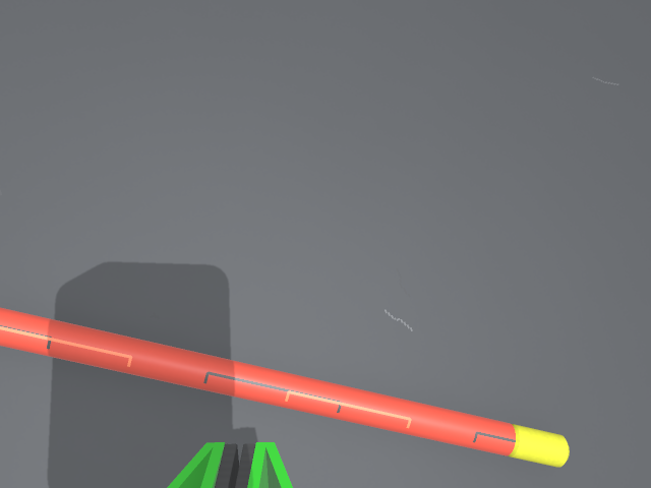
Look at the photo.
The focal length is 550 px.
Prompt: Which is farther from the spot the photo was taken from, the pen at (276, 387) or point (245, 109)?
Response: Point (245, 109) is further.

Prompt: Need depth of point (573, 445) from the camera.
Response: 13.9 cm, roughly.

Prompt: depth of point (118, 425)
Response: Its depth is about 11.9 cm.

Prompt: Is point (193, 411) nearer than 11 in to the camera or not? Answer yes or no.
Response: Yes.

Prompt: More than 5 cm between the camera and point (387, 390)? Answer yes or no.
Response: Yes.

